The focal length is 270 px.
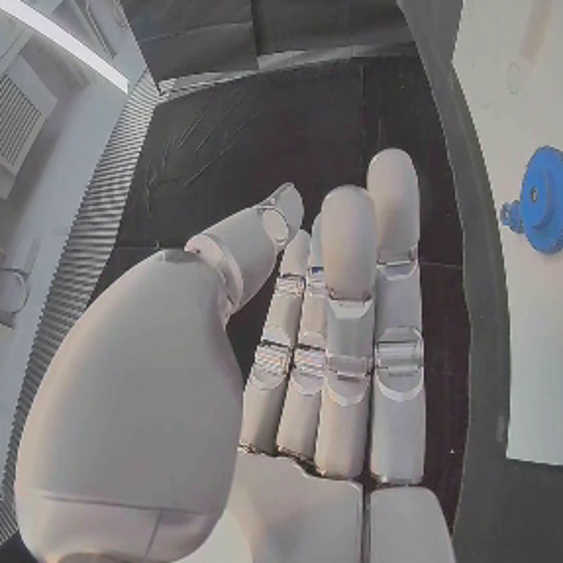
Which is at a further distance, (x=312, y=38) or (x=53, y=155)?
(x=53, y=155)

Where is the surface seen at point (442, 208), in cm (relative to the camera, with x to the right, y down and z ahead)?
(52.4, -18.6, 78.6)

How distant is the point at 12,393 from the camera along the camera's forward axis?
873mm

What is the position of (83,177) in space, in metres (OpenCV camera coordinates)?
(-1.162, -0.531, 1.253)

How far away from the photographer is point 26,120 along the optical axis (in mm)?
1154

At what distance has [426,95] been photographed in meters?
0.913

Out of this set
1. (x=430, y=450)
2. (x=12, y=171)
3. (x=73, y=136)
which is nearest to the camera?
(x=430, y=450)

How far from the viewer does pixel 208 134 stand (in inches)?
42.05

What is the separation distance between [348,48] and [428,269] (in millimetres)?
871

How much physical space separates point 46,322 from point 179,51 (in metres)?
1.299

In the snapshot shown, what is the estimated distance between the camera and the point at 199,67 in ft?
3.742

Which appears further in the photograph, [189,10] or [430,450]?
[189,10]

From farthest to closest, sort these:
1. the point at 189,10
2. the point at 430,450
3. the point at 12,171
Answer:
the point at 12,171 > the point at 189,10 > the point at 430,450

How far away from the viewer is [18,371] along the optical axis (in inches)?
35.94

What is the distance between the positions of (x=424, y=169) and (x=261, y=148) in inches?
23.25

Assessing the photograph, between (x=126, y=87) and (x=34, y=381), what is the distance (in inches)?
63.47

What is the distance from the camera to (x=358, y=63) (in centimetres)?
102.7

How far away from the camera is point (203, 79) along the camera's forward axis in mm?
1225

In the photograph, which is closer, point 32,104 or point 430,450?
point 430,450

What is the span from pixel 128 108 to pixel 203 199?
963 millimetres

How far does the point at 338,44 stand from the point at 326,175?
0.599 m

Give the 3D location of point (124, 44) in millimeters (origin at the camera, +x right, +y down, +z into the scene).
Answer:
(-1358, -1840, 1831)

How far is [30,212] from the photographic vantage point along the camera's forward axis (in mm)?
1259
